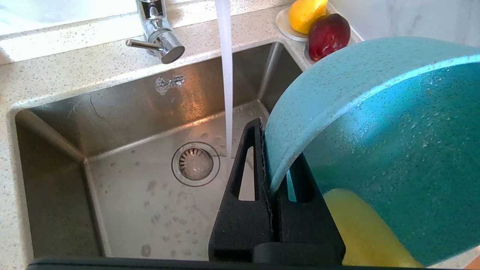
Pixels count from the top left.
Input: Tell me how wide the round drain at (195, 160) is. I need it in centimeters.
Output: roughly 11.6 cm
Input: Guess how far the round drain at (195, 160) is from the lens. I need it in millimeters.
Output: Maybe 599 mm.
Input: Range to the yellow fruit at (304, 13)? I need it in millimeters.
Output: Estimated at 495 mm.
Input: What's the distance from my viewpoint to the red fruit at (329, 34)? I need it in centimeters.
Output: The camera is 46.1 cm from the red fruit at (329, 34).
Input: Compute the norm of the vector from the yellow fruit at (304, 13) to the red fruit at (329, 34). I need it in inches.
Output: Straight line: 3.0 in.
